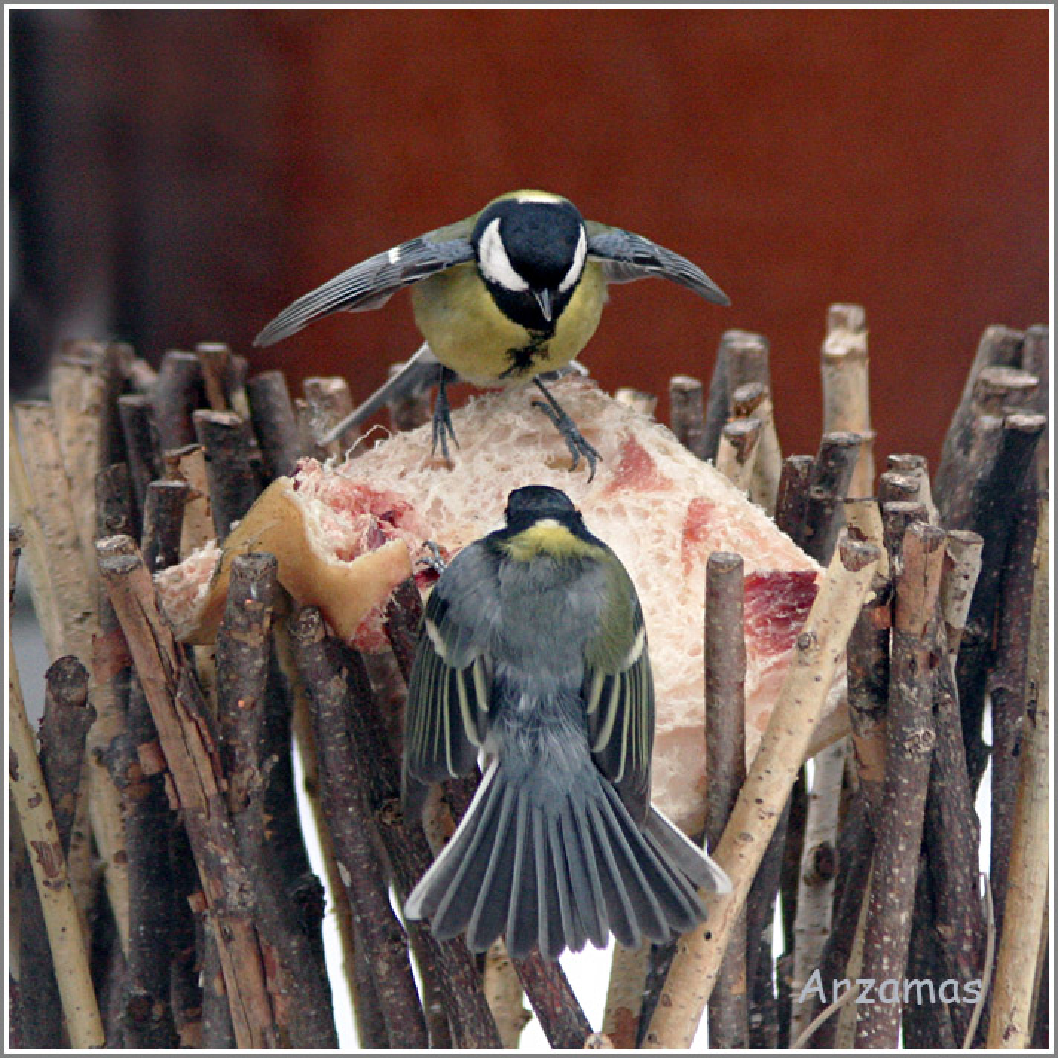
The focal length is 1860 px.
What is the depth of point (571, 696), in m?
0.49
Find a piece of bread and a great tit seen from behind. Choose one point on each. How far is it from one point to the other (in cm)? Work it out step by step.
Piece of bread: pixel (617, 507), depth ~ 54.8 cm
Great tit seen from behind: pixel (546, 745), depth ~ 48.1 cm
Gap in the image plane ~ 6.6 cm
Depth gap = 54.8 - 48.1 = 6.7 cm
Total distance = sqrt(gap in the image plane**2 + depth gap**2) = sqrt(6.6**2 + 6.7**2) = 9.4 cm
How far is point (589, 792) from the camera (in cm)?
47.9
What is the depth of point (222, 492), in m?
0.64
